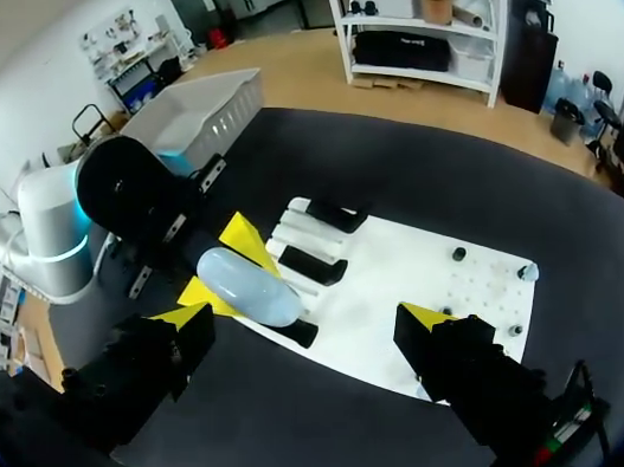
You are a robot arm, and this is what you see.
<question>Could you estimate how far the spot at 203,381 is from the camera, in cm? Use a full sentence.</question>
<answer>The distance from the camera to the spot at 203,381 is 22.0 cm.</answer>
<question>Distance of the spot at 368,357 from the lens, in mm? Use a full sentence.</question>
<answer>From the lens, the spot at 368,357 is about 198 mm away.</answer>
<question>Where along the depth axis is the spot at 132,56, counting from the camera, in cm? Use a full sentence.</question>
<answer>In this image, the depth of the spot at 132,56 is roughly 233.7 cm.</answer>
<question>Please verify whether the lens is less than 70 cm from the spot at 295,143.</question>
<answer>yep</answer>
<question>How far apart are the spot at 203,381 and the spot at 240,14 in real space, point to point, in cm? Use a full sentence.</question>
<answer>The distance from the spot at 203,381 to the spot at 240,14 is 430.9 cm.</answer>
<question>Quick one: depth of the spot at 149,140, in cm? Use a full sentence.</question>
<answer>From the lens, the spot at 149,140 is about 49.4 cm away.</answer>
